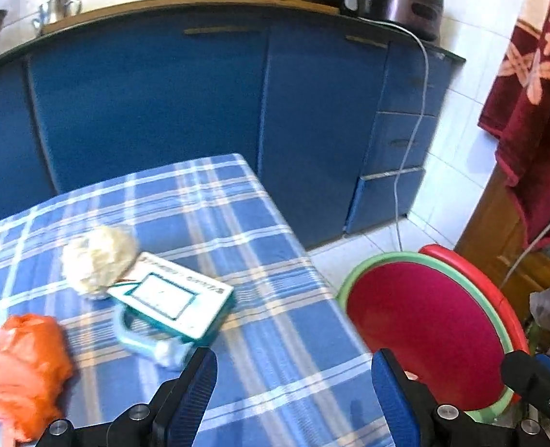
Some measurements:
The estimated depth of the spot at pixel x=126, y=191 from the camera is 34.2 centimetres.
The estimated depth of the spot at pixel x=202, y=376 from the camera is 9.3 centimetres.
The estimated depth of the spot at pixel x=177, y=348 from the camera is 16.9 centimetres.
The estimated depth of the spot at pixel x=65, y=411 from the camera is 13.7 centimetres.
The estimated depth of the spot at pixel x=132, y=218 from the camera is 30.1 centimetres.
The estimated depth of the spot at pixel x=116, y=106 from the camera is 46.6 centimetres.
